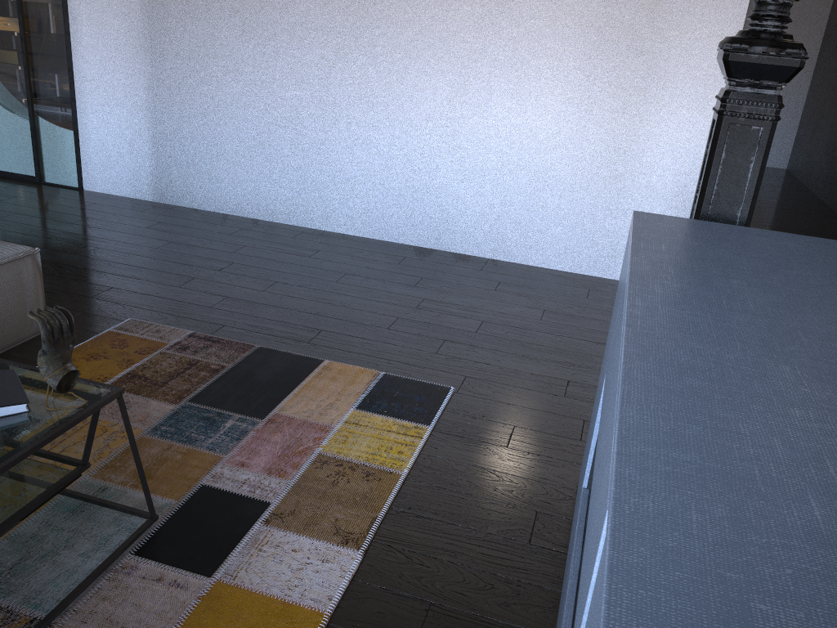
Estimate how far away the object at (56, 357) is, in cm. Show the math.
Edge pixels: (48, 306), (64, 393)
Physical size ≈ 19.1 cm
Apparent size = √((64 - 48)² + (393 - 306)²) = 88 px
Focal length ≈ 720 px
Depth = focal length · physical size / apparent size = 720 · 19.1 / 88 = 156.3 cm
